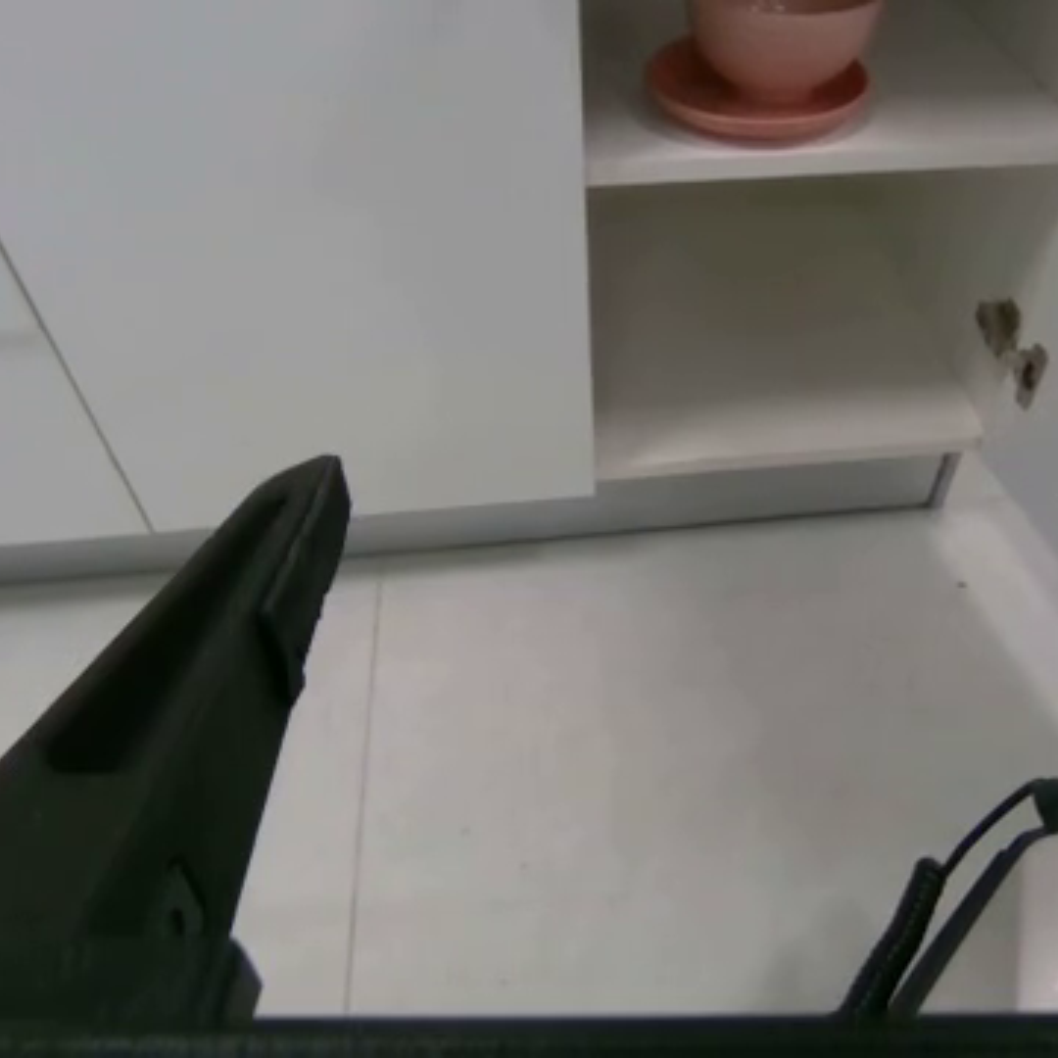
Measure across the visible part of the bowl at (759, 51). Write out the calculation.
Physical size ≈ 11.5 cm
Edge pixels: (700, 51), (862, 51)
Size in pixels = 862 − 700 = 162 px
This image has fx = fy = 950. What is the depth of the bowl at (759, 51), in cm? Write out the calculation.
Distance from the camera = focal length × physical size ÷ size in pixels = 950 × 11.5 ÷ 162 = 67.4 cm
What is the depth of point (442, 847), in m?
0.739
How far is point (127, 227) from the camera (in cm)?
60.8
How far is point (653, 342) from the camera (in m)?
0.944
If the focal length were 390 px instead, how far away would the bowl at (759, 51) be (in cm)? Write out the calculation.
Distance from the camera = focal length × physical size ÷ size in pixels = 390 × 11.5 ÷ 162 = 27.7 cm
